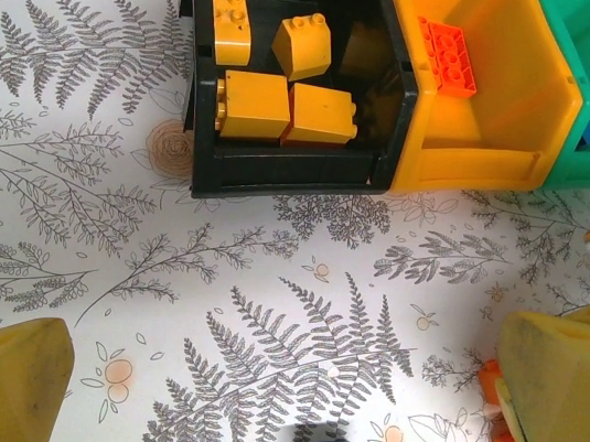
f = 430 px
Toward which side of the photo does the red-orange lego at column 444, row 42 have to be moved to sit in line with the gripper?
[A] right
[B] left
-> B
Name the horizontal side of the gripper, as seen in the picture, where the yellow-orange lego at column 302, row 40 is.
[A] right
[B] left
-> A
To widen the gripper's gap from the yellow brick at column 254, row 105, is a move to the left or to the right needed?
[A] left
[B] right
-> B
